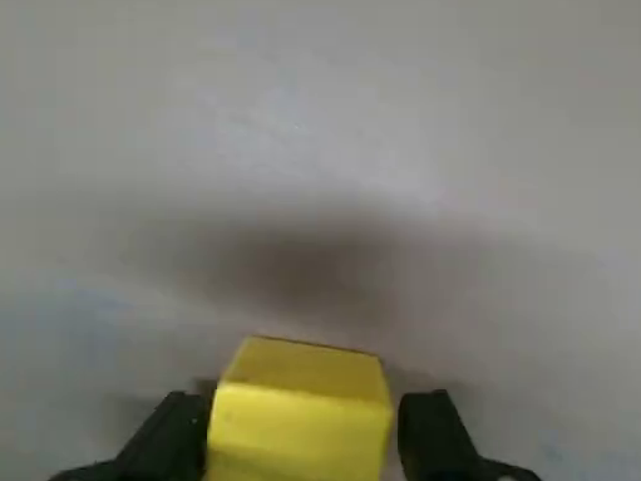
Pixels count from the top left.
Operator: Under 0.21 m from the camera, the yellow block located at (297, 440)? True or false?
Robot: true
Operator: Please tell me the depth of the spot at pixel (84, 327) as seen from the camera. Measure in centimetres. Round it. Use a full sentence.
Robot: The z-distance from the camera to the spot at pixel (84, 327) is 18 cm.
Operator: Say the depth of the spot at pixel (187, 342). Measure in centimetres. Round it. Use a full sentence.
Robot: The spot at pixel (187, 342) appears at a camera distance of 18 cm.
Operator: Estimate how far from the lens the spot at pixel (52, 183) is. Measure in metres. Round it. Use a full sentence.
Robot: The distance between the lens and the spot at pixel (52, 183) is 0.17 m.
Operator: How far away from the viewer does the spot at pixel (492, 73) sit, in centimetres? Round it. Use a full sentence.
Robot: The z-distance from the camera to the spot at pixel (492, 73) is 17 cm.
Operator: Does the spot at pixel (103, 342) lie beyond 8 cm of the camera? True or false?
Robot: true
